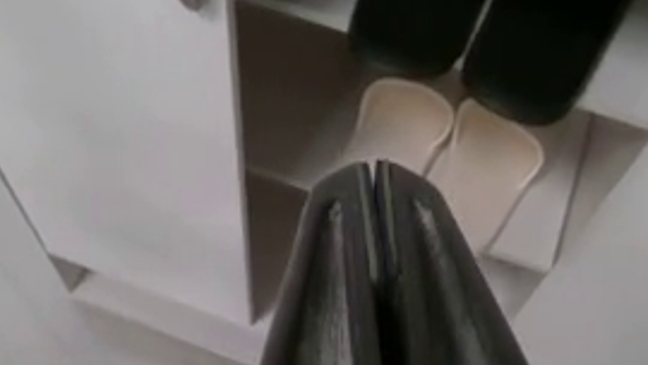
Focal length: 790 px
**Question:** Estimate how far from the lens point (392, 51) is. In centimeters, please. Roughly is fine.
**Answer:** 53 cm.

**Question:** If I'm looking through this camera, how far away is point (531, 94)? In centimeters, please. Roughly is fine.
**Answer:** 52 cm.

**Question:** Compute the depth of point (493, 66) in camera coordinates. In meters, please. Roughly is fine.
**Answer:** 0.52 m.

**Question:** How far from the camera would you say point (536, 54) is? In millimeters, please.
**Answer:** 513 mm.

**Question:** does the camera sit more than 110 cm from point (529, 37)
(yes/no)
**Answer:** No.

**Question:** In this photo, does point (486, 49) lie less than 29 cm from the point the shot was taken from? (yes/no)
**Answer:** No.

